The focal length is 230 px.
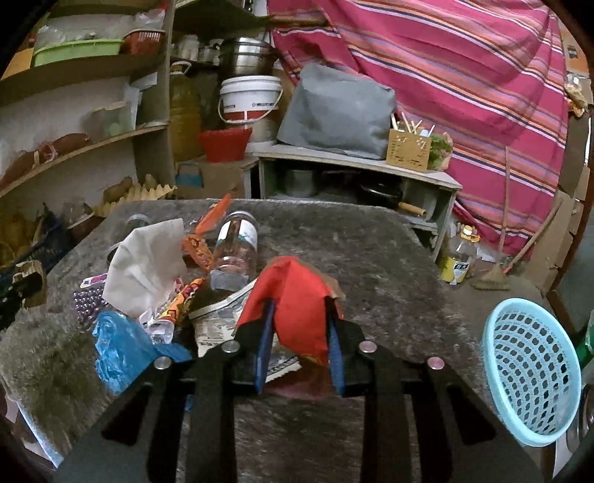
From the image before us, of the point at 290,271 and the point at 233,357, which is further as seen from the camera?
the point at 290,271

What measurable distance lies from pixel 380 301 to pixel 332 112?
0.738 metres

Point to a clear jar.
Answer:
[238, 242]

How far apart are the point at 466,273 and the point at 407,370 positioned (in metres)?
1.186

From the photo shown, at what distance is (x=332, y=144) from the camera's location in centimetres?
81.8

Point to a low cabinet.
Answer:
(353, 178)

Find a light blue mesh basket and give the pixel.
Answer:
(531, 372)

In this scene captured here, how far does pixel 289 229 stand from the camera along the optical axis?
40.7cm

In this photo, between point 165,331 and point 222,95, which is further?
point 222,95

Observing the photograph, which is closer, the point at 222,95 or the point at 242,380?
the point at 242,380

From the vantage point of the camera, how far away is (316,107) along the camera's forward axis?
76.0cm

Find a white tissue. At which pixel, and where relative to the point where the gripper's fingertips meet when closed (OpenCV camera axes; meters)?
(145,260), offset (-0.161, -0.019, 0.072)

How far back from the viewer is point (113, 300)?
0.176 m

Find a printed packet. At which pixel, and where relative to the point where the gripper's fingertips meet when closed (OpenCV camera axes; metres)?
[223, 320], offset (-0.077, 0.041, 0.087)

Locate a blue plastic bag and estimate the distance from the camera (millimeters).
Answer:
(119, 346), 93 millimeters

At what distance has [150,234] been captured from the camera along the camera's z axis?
0.664 ft

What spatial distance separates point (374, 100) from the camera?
2.188 ft

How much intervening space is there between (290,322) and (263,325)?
0.055 feet

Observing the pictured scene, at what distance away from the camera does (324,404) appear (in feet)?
0.509

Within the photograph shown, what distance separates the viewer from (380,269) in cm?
31.0

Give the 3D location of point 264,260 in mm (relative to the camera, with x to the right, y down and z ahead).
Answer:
(-49, 24, 330)

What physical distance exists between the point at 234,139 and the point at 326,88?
1.314 feet

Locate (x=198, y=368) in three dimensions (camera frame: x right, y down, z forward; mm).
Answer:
(-33, 42, 64)
